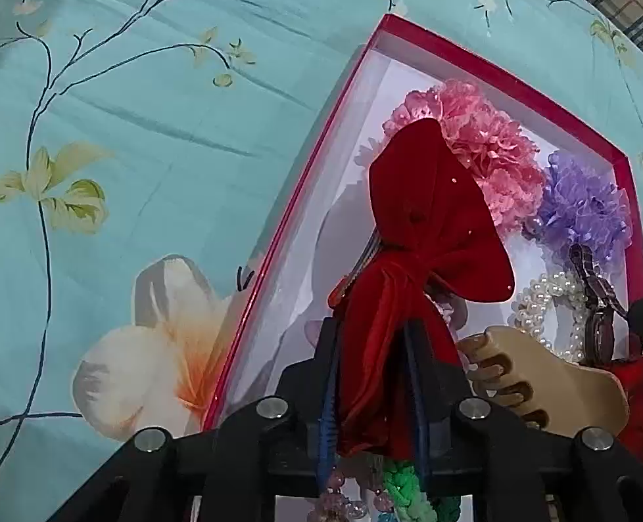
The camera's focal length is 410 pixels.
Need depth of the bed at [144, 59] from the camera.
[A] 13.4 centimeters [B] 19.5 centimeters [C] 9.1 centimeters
B

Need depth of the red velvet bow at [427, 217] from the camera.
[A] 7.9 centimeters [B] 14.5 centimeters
B

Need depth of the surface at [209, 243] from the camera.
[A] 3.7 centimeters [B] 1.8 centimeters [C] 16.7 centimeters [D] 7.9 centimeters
C

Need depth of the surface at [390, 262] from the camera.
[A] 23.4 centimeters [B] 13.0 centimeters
B

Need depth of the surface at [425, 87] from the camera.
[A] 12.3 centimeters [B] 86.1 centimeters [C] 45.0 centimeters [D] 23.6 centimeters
D

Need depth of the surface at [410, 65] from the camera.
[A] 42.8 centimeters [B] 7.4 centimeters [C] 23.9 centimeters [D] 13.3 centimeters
C

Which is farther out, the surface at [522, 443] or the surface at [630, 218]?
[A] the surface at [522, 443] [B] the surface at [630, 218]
B

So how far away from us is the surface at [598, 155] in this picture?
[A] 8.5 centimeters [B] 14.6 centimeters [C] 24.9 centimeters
C

